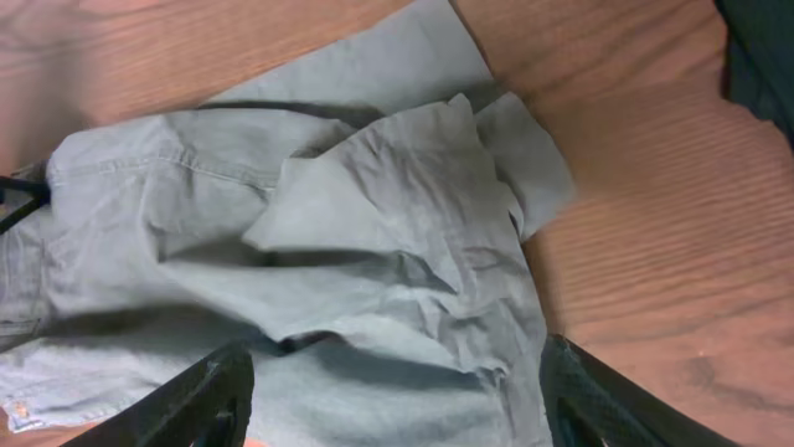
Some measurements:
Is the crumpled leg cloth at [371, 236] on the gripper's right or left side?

left

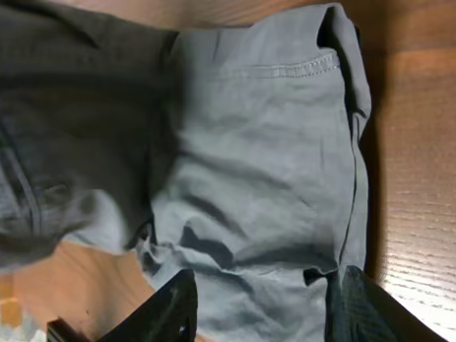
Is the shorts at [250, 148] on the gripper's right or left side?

left

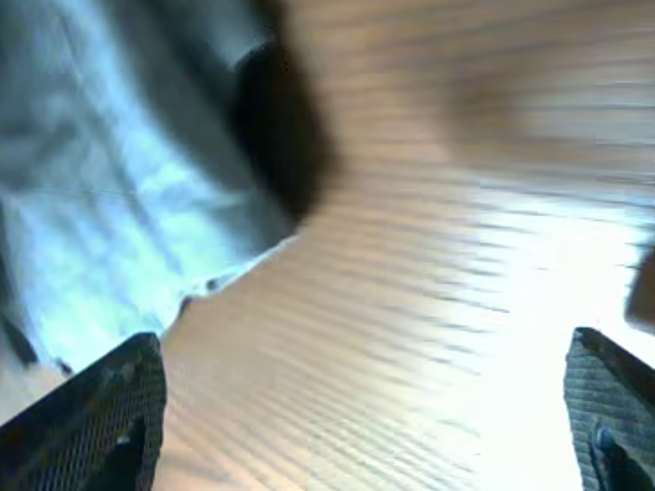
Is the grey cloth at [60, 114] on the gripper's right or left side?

left

